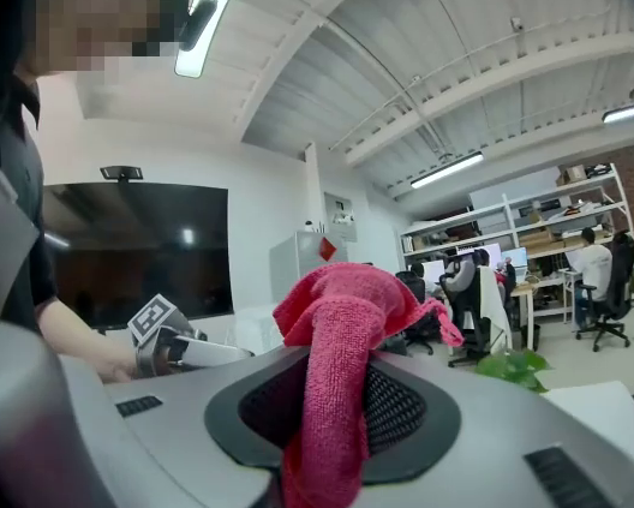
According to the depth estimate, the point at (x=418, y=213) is 3.67 metres from the camera.
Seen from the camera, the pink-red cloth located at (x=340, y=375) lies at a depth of 0.08 metres.
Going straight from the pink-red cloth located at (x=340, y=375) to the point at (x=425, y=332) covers 2.57 metres.
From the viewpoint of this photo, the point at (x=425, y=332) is 2.00 metres away.
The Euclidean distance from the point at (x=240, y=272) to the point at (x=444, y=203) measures 3.93 metres.
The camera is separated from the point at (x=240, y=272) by 1.54 metres.
